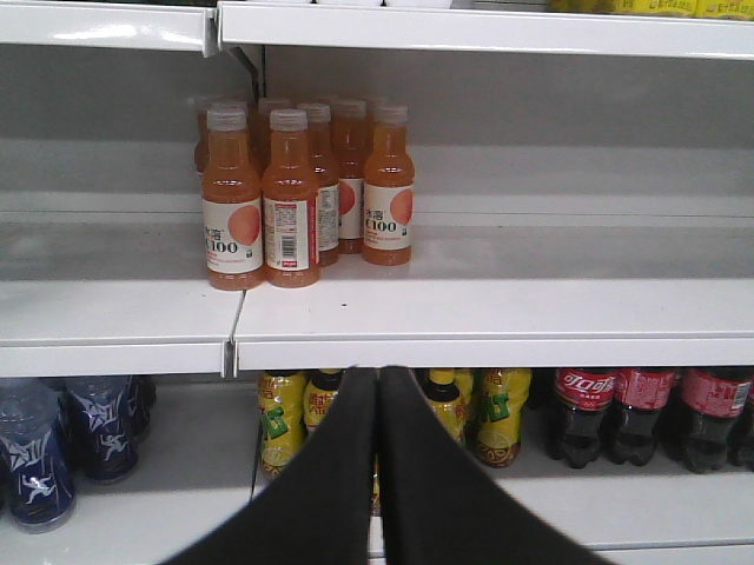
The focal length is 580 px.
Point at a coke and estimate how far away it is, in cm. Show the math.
Location: (582, 399)
Opposite edges: (551, 411), (600, 419)
Size in the image = sqrt((600 - 551)**2 + (419 - 411)**2) = 50 px
True size ~ 6.6 cm
Depth = focal length * true size / size in the image = 580 * 6.6 / 50 = 76.6 cm
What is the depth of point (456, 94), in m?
0.830
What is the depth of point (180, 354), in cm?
56.4
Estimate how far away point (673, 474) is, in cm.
83.6
